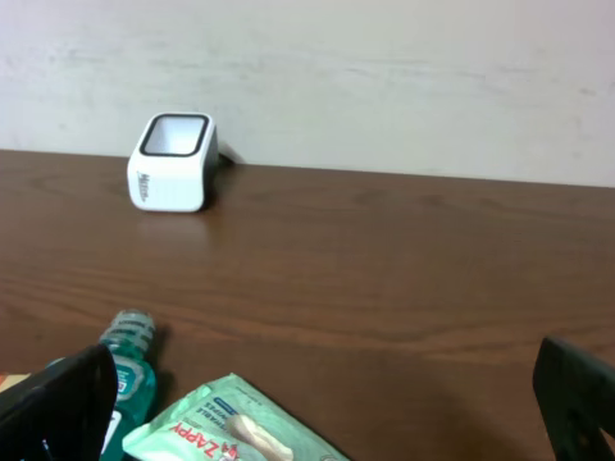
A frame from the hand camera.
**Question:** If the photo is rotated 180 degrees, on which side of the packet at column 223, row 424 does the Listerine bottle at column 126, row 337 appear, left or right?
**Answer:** right

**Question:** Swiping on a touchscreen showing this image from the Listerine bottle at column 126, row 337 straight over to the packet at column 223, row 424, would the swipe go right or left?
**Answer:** right

